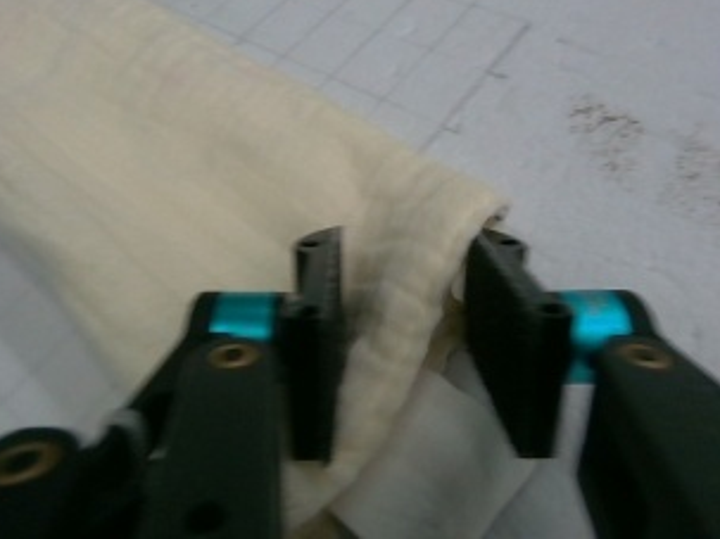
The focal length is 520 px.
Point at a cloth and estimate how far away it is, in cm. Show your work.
Position in the image: (150, 162)
Endpoints: (95, 345), (317, 98)
Apparent size = sqrt((317 - 95)^2 + (345 - 98)^2) = 332 px
True size ≈ 7.6 cm
Distance = focal length * true size / apparent size = 520 * 7.6 / 332 = 11.9 cm
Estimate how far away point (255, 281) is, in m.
0.103
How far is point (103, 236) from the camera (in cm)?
11.6
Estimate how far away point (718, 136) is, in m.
0.124
